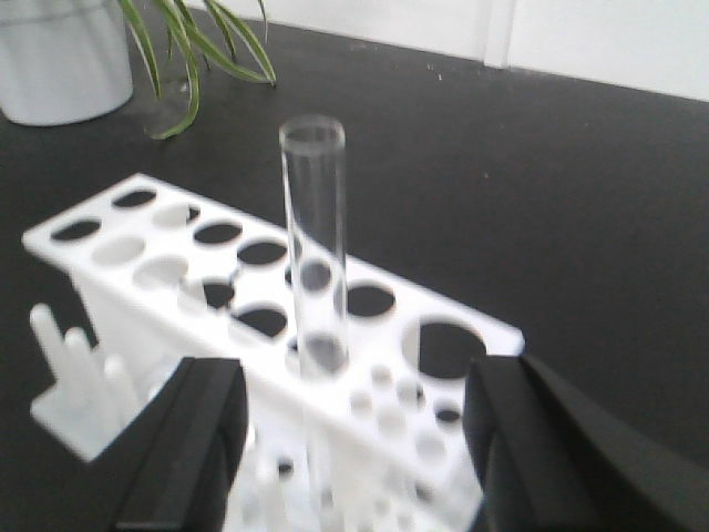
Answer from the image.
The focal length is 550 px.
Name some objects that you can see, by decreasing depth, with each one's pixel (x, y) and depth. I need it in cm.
white plant pot: [62, 61]; 53.6 cm
white test tube rack: [162, 274]; 26.0 cm

